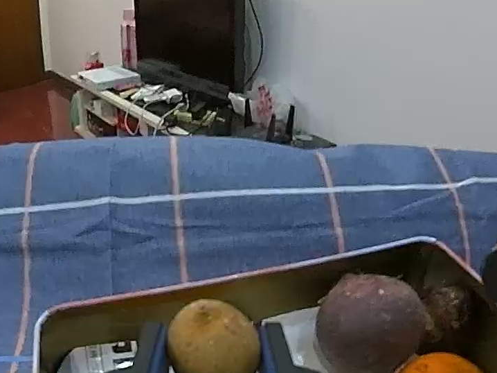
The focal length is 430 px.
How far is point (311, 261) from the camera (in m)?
0.189
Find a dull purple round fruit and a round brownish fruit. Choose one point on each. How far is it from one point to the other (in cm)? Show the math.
Dull purple round fruit: pixel (370, 331), depth: about 15.9 cm
Round brownish fruit: pixel (214, 345), depth: about 10.5 cm
Offset across the image: about 6.4 cm
Depth offset = 15.9 - 10.5 = 5.4 cm
Distance = sqrt(offset across the image^2 + depth offset^2) = sqrt(6.4^2 + 5.4^2) = 8.4 cm
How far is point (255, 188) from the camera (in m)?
0.240
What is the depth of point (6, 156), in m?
0.248
